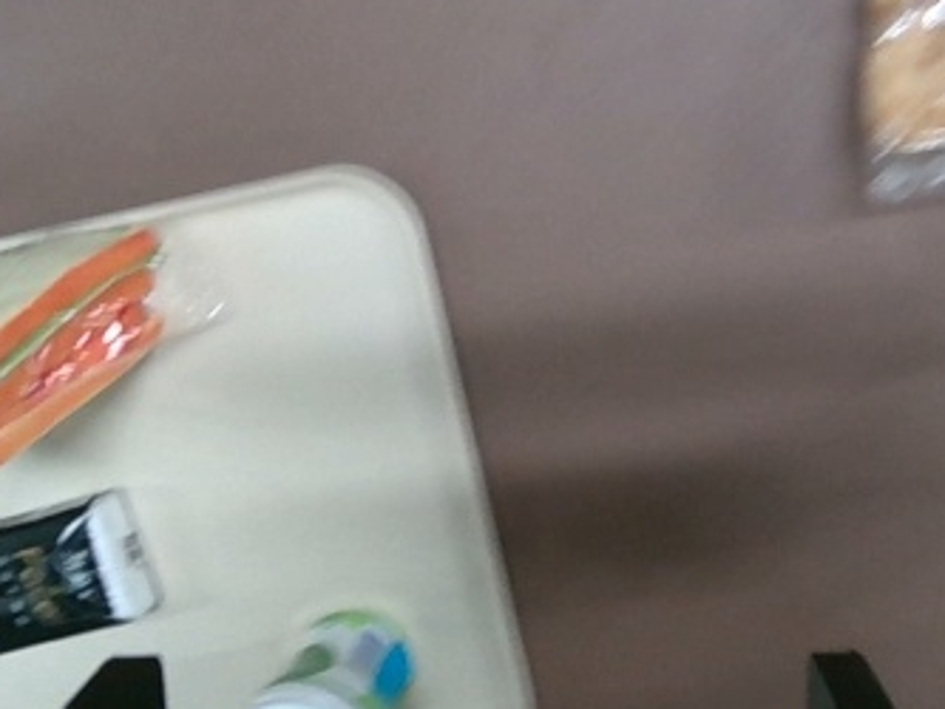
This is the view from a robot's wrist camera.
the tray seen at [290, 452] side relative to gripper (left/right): left
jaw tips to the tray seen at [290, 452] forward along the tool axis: 0.302 m
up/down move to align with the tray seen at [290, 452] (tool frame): 0.054 m down
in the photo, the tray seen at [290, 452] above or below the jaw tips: above
